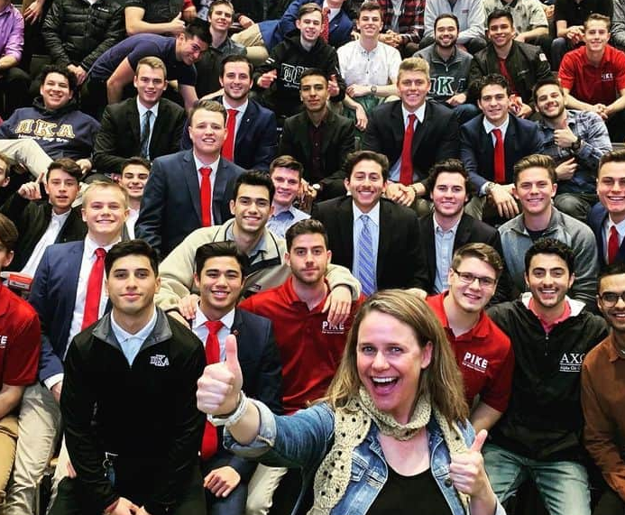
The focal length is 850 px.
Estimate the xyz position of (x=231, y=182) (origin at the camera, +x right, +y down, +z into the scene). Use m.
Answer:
(-0.39, -0.36, 4.07)

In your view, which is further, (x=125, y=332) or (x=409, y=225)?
(x=409, y=225)

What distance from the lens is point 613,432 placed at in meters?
2.97

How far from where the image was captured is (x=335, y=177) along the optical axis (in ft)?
15.3

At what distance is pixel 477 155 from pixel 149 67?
1.88 m

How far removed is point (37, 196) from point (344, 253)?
147cm

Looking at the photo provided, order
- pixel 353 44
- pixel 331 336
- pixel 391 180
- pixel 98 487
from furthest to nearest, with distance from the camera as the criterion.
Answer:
pixel 353 44, pixel 391 180, pixel 331 336, pixel 98 487

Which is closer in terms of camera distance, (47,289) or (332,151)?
(47,289)

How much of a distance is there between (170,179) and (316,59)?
1.74 metres

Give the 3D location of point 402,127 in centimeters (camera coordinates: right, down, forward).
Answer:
(50, -73, 472)

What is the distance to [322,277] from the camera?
3227mm

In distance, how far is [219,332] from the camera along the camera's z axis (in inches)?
119

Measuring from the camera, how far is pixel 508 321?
10.2 feet

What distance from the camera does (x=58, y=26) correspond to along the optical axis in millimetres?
5749

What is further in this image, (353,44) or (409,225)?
(353,44)

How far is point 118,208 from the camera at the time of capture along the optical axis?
3.36m

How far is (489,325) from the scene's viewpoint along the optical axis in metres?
3.01

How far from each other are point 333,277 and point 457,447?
5.25ft

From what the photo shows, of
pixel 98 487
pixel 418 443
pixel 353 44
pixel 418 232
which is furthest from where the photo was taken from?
pixel 353 44

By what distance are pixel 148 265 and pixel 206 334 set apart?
400 millimetres

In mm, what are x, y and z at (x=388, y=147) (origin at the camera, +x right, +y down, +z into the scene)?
(426, -619, 4762)

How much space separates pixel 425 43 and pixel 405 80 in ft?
4.55

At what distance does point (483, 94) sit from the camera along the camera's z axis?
456 centimetres
